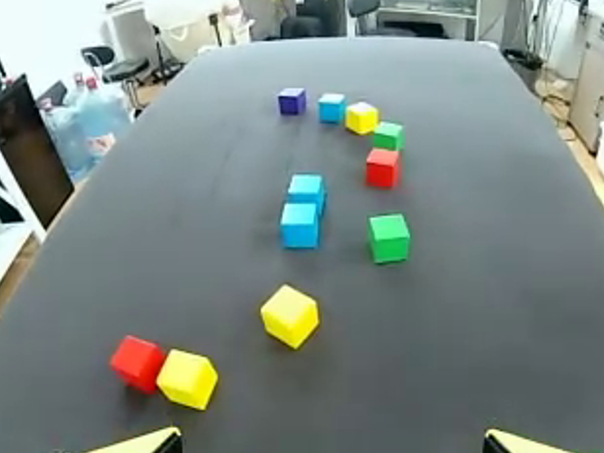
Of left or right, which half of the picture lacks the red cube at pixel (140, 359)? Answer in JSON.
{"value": "right"}
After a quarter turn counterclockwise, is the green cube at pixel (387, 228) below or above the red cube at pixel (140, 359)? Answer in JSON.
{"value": "above"}
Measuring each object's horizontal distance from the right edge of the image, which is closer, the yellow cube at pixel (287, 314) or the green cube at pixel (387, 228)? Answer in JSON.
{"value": "the green cube"}
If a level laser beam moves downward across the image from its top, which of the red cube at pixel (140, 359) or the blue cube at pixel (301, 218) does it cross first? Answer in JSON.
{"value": "the blue cube"}
